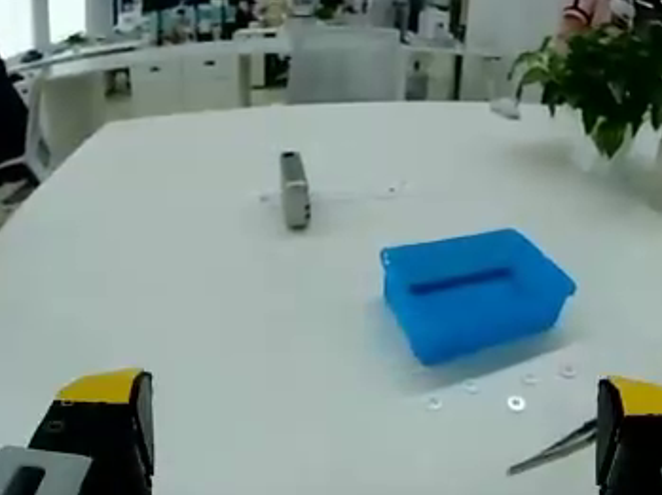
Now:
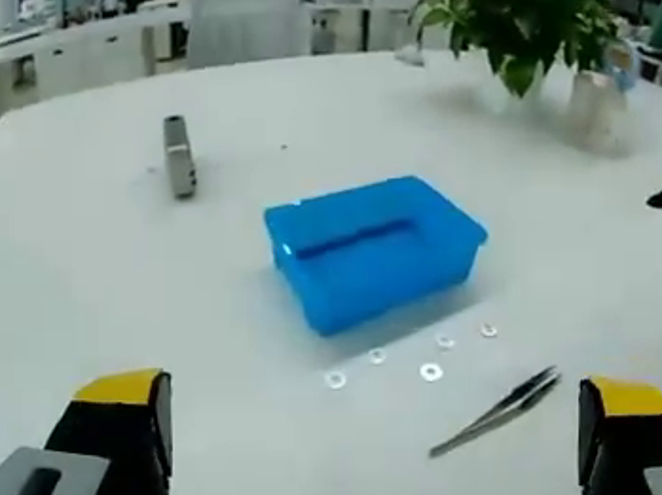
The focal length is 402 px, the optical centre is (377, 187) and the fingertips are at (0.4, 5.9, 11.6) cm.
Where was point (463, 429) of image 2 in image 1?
[539, 453]
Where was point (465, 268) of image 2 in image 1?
[554, 315]
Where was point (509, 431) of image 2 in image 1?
[577, 459]
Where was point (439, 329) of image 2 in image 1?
[526, 366]
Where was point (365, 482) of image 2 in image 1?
[449, 494]
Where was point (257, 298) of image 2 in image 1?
[363, 328]
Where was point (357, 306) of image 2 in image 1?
[457, 341]
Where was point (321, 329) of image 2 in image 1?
[422, 359]
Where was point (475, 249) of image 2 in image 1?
[564, 299]
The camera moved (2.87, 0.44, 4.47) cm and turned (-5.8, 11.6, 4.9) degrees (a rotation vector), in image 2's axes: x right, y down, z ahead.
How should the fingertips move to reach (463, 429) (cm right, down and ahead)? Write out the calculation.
Same point in image 1: (539, 453)
Lens distortion: too large to triangulate
Depth ≈ 23.1 cm
Right of the camera ≈ 5.8 cm
Down from the camera ≈ 16.4 cm
From the fingertips = (right, down, depth) − fingertips = (5.8, 16.4, 23.1) − (0.4, 5.9, 11.6) = (5.4, 10.5, 11.5) cm
If I closed now, would that point be between the fingertips? no
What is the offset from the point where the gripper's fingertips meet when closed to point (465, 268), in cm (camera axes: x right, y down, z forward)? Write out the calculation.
Same point in image 1: (554, 315)
Lens distortion: too large to triangulate
Depth ≈ 34.9 cm
Right of the camera ≈ 7.9 cm
Down from the camera ≈ 7.3 cm
From the fingertips = (right, down, depth) − fingertips = (7.9, 7.3, 34.9) − (0.4, 5.9, 11.6) = (7.5, 1.4, 23.3) cm
If I closed now, would that point be between the fingertips? no
